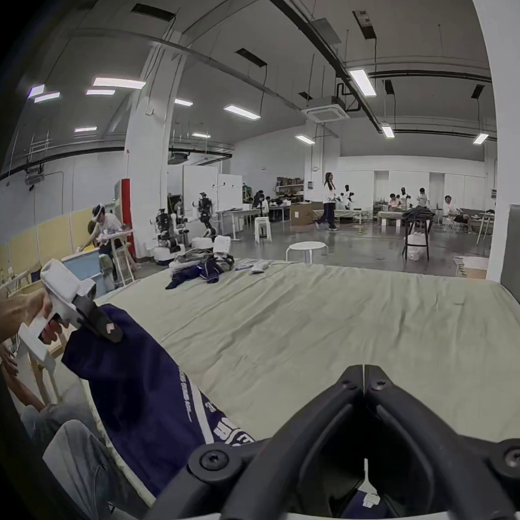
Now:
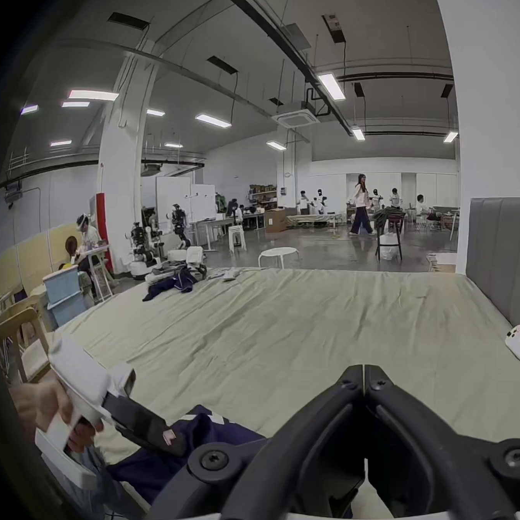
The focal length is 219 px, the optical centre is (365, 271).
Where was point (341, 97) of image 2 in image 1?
[372, 93]
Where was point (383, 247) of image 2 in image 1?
[410, 247]
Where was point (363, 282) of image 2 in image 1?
[398, 284]
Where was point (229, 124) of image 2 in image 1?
[258, 116]
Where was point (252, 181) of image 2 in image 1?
[279, 174]
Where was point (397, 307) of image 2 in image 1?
[435, 313]
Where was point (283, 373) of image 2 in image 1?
[320, 379]
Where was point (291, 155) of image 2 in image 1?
[319, 150]
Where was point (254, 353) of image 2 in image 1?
[288, 355]
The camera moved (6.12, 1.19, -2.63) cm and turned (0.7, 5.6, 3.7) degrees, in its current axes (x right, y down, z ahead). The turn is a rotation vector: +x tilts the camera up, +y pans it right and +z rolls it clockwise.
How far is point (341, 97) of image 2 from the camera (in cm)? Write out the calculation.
Same point in image 1: (372, 93)
Lens distortion: too large to triangulate
Depth by eye ≈ 394.7 cm
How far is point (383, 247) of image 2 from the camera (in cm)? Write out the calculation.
Same point in image 1: (410, 247)
Lens distortion: small
With the camera's turn undone = (410, 247) rotated by (-0.7, -5.6, -3.7) degrees = (387, 248)
Parallax in x = 387 − 383 = 4 px, too small to triangulate
Depth by eye ≈ 324.3 cm
